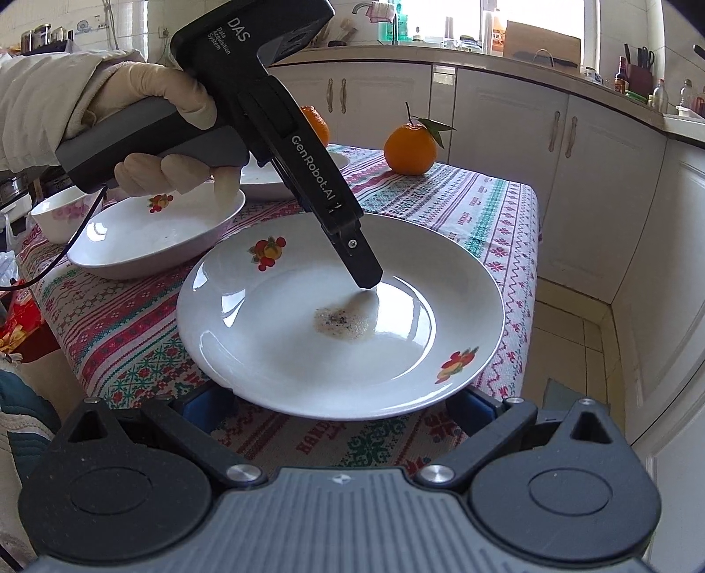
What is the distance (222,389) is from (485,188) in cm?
45.9

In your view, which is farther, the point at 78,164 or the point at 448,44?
the point at 448,44

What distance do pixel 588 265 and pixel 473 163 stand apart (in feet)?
1.780

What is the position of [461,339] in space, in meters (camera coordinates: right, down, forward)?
(0.064, 0.020, 0.165)

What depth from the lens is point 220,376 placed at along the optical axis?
11.9 centimetres

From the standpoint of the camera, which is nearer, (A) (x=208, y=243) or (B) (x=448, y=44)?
(A) (x=208, y=243)

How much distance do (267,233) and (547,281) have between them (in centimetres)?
114.3

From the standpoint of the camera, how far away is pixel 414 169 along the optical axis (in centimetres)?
43.9

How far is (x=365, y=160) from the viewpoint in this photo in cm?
50.2

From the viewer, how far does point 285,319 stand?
0.188 m

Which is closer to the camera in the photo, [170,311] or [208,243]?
[170,311]

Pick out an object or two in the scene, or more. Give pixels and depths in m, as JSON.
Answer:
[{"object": "table", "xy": [494, 221], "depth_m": 0.334}]

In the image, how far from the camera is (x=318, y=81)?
106.8 cm

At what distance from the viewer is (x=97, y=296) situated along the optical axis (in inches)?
8.18

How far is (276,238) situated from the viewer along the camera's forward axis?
0.227m

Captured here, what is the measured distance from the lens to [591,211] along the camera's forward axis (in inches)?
32.04

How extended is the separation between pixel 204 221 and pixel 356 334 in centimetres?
21.1

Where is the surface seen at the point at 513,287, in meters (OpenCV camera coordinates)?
(0.134, -0.012, 0.231)
